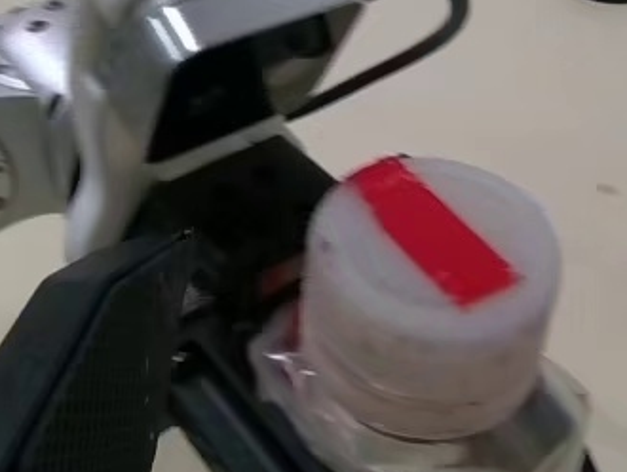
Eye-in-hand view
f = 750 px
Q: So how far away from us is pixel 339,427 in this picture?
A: Close to 0.120 metres.
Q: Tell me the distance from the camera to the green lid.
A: I can't find the green lid in this picture.
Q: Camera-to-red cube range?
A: I don't see any red cube in this image.
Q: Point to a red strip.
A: 432,269
